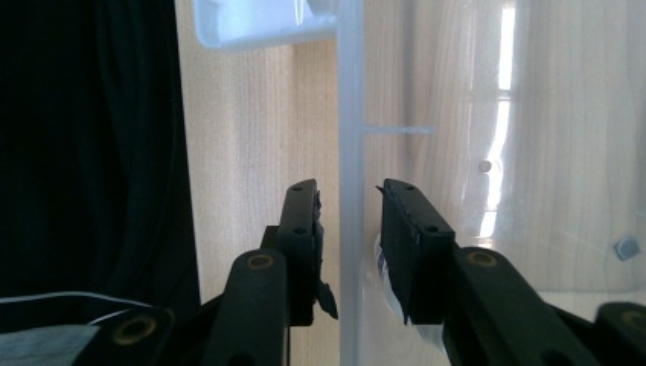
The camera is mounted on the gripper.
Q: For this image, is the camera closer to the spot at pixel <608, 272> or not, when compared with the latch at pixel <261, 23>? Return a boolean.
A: False
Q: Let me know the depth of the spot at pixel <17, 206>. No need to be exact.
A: The spot at pixel <17, 206> lies at roughly 153 millimeters from the camera.
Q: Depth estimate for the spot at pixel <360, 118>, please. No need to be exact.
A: Relative to the camera, the spot at pixel <360, 118> sits at a depth of 171 millimeters.
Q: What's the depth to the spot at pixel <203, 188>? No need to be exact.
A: From the lens, the spot at pixel <203, 188> is about 181 millimeters away.
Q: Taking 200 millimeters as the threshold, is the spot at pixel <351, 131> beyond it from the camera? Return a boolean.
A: False
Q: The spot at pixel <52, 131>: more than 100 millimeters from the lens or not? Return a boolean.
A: True
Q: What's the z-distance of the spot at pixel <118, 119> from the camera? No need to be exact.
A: The depth at the spot at pixel <118, 119> is 177 millimeters.
